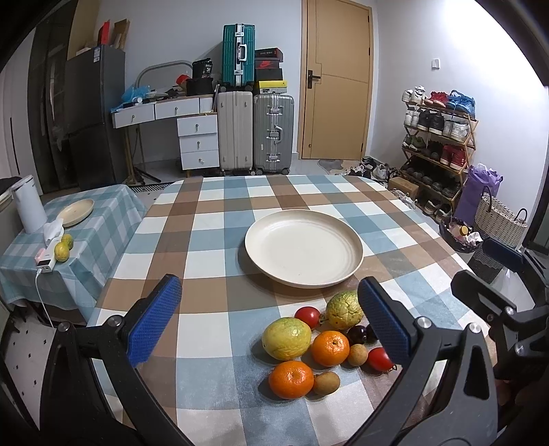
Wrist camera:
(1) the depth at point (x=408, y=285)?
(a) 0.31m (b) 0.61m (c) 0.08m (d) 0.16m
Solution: (a)
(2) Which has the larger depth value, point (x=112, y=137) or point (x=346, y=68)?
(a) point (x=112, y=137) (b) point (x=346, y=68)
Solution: (b)
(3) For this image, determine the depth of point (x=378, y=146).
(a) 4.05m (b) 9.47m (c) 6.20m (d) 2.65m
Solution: (d)
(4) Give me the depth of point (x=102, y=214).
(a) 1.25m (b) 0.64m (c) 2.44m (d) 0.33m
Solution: (b)
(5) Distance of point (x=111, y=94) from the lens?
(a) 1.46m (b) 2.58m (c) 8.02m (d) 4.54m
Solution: (a)
